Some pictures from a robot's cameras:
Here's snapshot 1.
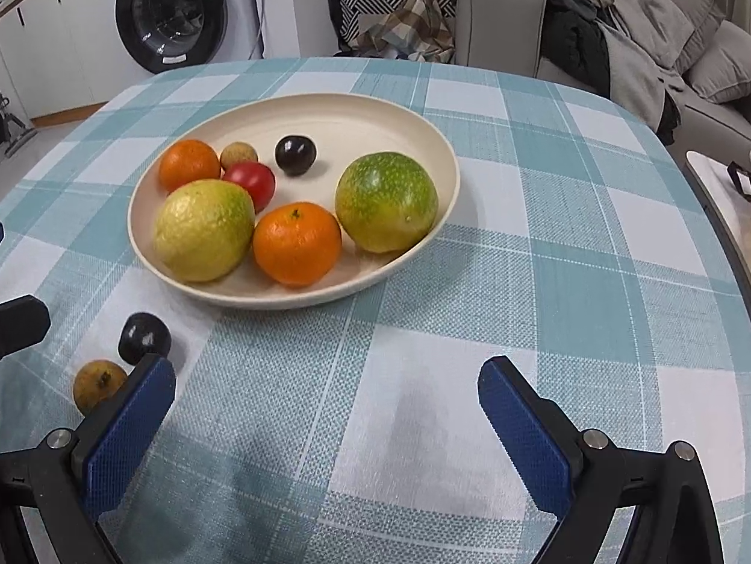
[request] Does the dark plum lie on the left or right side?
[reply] Left.
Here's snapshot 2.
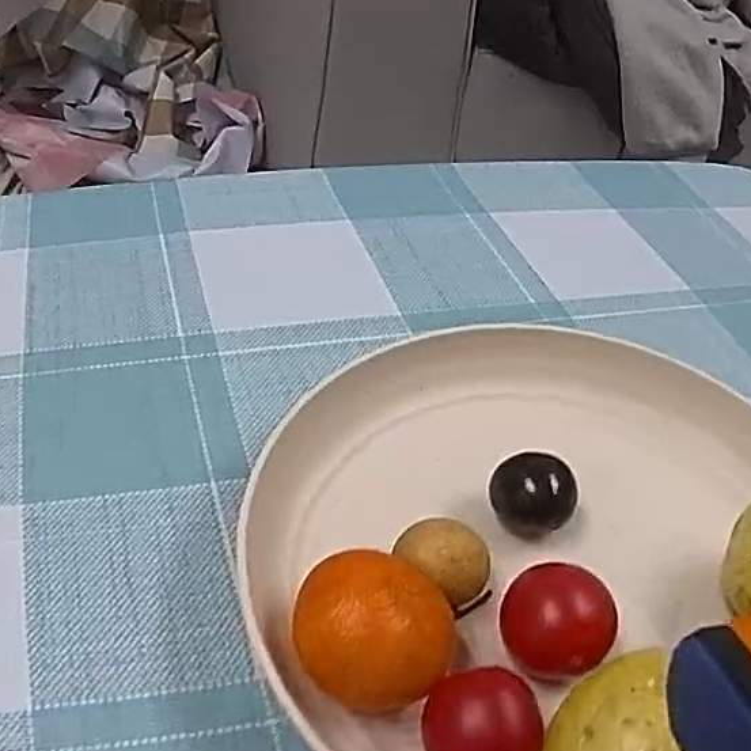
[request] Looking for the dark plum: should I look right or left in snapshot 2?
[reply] Right.
